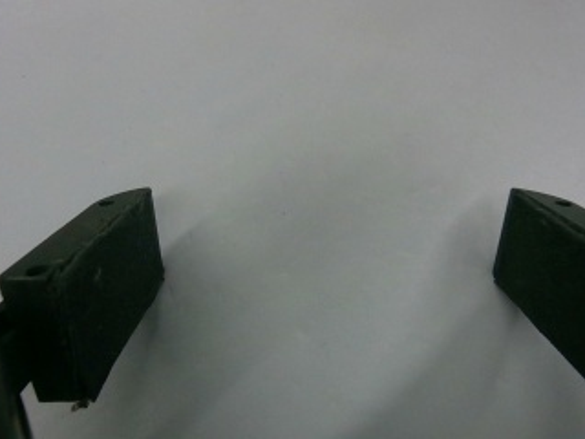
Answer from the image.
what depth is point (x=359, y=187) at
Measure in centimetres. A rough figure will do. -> ~14 cm
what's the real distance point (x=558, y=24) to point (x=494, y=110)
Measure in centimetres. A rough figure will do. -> ~4 cm
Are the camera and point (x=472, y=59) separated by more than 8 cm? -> yep
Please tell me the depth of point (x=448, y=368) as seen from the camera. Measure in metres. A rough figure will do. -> ~0.12 m
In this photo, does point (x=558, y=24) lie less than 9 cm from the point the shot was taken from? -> nope
